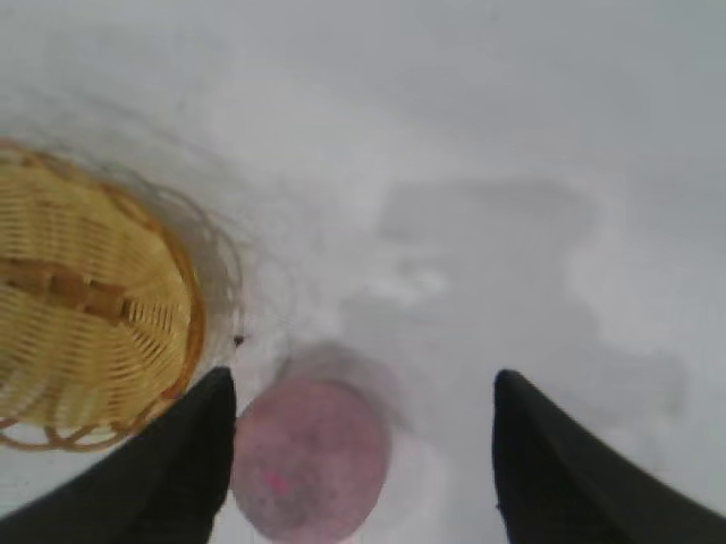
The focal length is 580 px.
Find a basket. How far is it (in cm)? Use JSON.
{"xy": [102, 305], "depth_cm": 24.9}
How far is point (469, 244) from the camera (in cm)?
22.8
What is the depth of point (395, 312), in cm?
23.3
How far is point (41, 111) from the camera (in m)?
0.268
